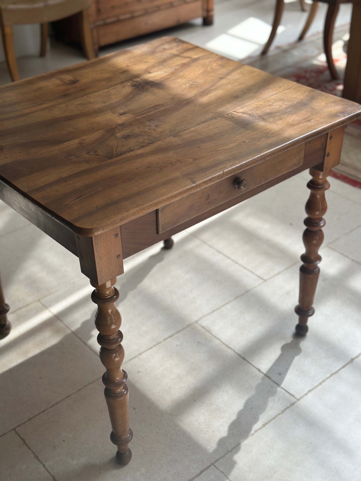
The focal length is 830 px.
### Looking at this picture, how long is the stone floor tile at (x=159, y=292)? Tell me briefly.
Roughly 2.0 feet.

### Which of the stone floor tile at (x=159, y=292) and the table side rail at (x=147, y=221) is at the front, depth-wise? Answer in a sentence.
It looks like the table side rail is nearer.

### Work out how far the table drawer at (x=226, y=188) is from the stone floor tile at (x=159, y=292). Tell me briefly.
roughly 2.7 feet

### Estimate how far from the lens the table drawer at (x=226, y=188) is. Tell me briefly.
6.4 feet from the camera.

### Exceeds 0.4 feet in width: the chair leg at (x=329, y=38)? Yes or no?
No.

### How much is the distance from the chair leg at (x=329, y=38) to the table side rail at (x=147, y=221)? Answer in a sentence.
The distance is about 9.0 feet.

